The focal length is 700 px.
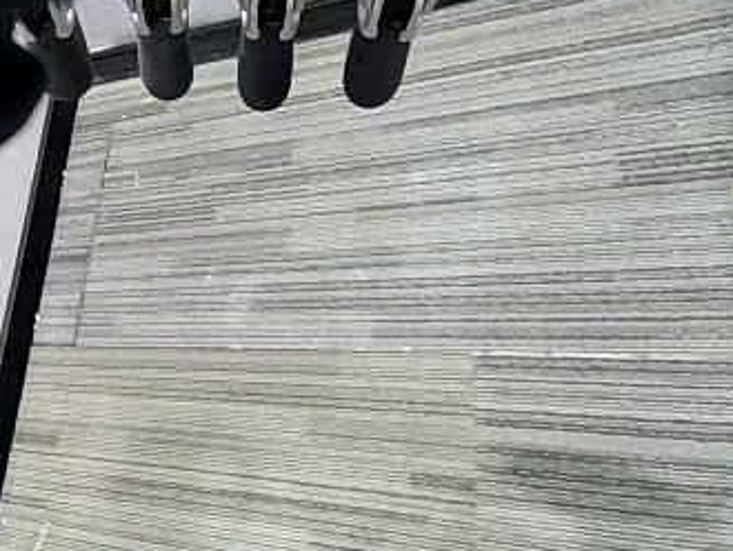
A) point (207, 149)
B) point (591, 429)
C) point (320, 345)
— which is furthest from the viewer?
point (207, 149)

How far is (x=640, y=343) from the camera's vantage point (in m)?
0.62

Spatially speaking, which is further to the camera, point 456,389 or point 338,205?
point 338,205

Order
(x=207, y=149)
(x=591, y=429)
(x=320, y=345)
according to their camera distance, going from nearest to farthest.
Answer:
1. (x=591, y=429)
2. (x=320, y=345)
3. (x=207, y=149)

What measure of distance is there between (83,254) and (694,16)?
0.67 meters

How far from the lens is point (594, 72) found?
69.6 cm

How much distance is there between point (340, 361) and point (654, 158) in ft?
1.04

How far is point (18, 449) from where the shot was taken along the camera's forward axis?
0.77 m

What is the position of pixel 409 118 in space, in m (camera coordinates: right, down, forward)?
(0.042, -0.161, 0.739)

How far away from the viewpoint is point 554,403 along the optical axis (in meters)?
0.62

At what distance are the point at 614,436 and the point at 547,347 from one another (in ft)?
0.27

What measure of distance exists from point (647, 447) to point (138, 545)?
46.7 cm

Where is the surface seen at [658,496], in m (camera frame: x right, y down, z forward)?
(0.207, 0.161, 0.582)

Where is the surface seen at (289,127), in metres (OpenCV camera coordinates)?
(-0.085, -0.167, 0.786)

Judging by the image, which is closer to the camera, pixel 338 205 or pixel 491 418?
pixel 491 418

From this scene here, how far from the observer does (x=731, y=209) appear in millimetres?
632

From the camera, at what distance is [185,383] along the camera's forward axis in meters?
0.73

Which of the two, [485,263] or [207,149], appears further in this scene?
[207,149]

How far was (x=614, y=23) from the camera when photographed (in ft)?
2.31

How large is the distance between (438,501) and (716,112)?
396 mm

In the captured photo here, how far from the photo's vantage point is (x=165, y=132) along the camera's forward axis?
0.85 m

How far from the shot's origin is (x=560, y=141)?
68.5 cm

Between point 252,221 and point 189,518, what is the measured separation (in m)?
0.32
